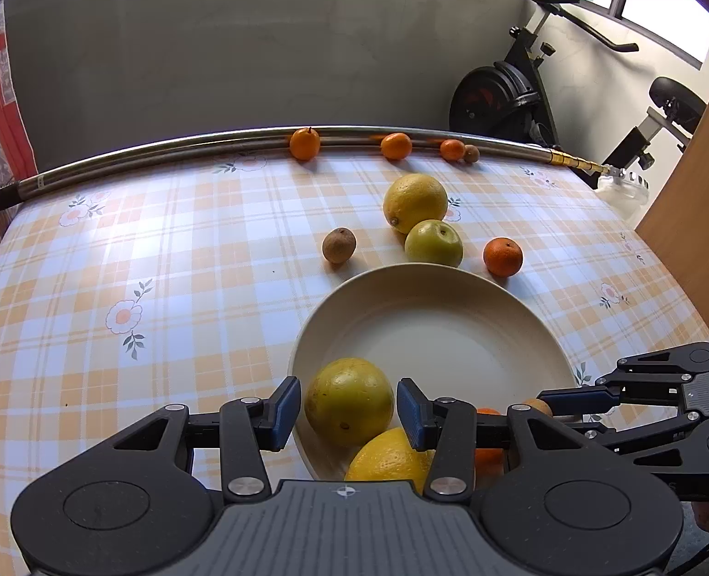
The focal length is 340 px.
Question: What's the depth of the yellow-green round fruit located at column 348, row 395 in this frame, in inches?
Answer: 6.0

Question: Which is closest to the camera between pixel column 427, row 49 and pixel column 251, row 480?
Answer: pixel column 251, row 480

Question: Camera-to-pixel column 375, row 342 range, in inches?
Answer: 9.4

